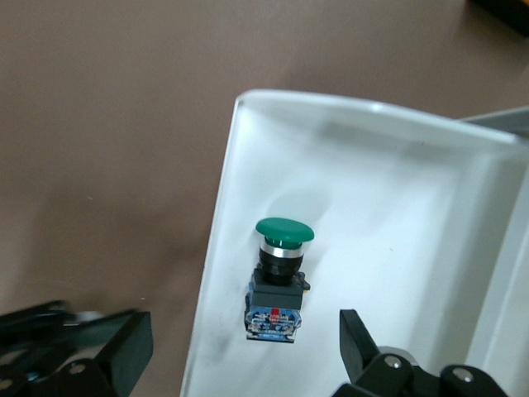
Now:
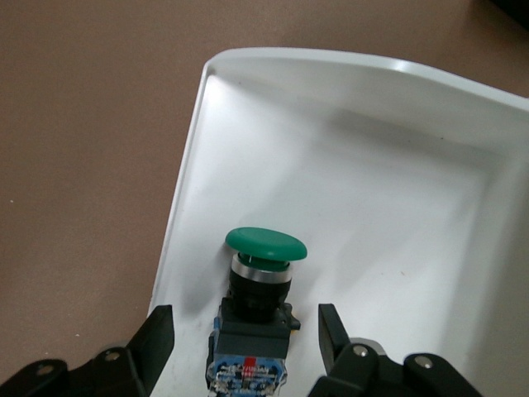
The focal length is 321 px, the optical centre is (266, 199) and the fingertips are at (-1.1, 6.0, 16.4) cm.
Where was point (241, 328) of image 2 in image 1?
[268, 289]
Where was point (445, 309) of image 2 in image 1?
[426, 275]
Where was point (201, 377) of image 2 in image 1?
[241, 323]
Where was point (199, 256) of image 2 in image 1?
[237, 238]
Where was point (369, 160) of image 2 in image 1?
[364, 163]
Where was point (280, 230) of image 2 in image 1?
[295, 218]
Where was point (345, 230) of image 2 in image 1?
[346, 217]
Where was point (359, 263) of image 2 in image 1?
[357, 242]
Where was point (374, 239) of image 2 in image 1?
[369, 223]
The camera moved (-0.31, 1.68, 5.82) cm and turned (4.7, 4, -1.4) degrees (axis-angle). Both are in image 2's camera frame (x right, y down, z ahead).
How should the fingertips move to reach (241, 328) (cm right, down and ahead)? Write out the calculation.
Same point in image 1: (268, 289)
Lens distortion: small
With the camera's turn undone = (268, 289) rotated by (-4.7, -4, 1.4) degrees = (243, 318)
Shift in y = 318 - 328 = -10 px
Pixels from centre = 318 - 199 = 119 px
Depth = (focal length × move down - pixels from centre × move ahead) / shift = (321 × 1.68 - 119 × 5.82) / (-10) = (539.28 - 692.58) / (-10) = -153.3 / (-10) = 15.3 cm
Right of the camera = (x - centre x) × depth / focal length = (241 - 266) × 15.3 / 321 = -1.2 cm
Down from the camera = (y - centre y) × depth / focal length = (328 - 199) × 15.3 / 321 = 6.1 cm
From the fingertips = (right, down, depth) - fingertips = (-1.2, 6.1, 15.3) - (-1.1, 6.0, 16.4) = (-0.1, 0.1, -1.1) cm
Would the fingertips close on that exact spot? yes
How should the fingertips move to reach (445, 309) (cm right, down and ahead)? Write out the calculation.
Same point in image 1: (426, 275)
Lens distortion: small
With the camera's turn undone = (426, 275) rotated by (-4.7, -4, 1.4) degrees = (400, 304)
Shift in x = 400 - 445 = -45 px
Pixels from centre = 400 - 266 = 134 px
Depth = (focal length × move right - pixels from centre × move ahead) / shift = (321 × (-0.31) - 134 × 5.82) / (-45) = (-99.51 - 779.88) / (-45) = -879.39 / (-45) = 19.5 cm
Right of the camera = (x - centre x) × depth / focal length = (445 - 266) × 19.5 / 321 = 10.9 cm
Down from the camera = (y - centre y) × depth / focal length = (309 - 199) × 19.5 / 321 = 6.7 cm
From the fingertips = (right, down, depth) - fingertips = (10.9, 6.7, 19.5) - (-1.1, 6.0, 16.4) = (12.0, 0.7, 3.1) cm
Would the fingertips close on that exact spot? no
